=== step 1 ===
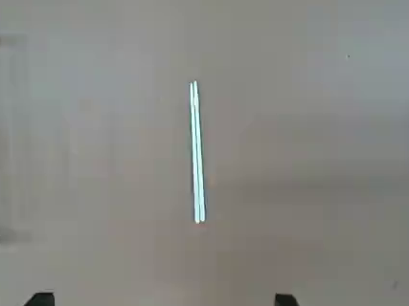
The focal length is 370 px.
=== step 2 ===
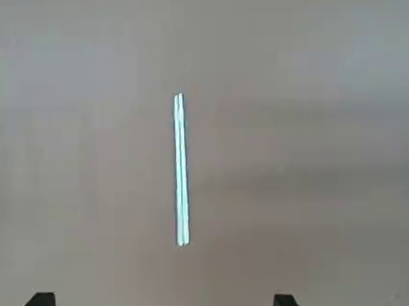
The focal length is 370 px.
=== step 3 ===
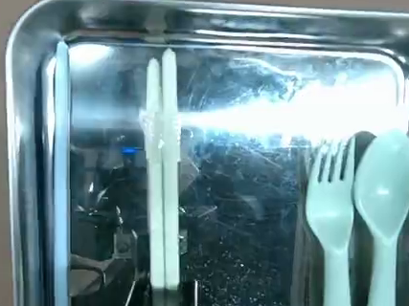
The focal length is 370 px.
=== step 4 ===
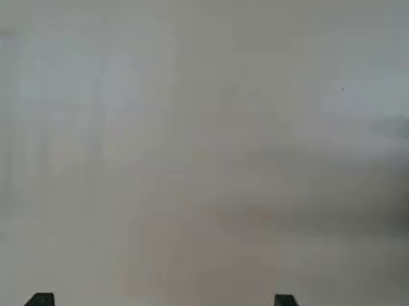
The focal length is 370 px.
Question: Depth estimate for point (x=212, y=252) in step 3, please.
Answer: 7.2 inches

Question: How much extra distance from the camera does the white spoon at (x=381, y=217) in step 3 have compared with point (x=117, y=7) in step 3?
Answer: 1.0 inches

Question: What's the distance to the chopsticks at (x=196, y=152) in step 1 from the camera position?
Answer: 23.8 inches

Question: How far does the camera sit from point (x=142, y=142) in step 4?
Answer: 23.1 inches

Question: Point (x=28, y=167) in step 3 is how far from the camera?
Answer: 6.2 inches

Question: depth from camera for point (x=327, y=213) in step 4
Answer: 23.9 inches

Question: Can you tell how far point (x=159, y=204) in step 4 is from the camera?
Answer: 23.4 inches

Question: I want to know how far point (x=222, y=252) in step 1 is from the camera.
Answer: 24.8 inches

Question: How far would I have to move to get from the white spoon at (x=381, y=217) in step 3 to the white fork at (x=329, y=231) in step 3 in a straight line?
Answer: 1.1 inches

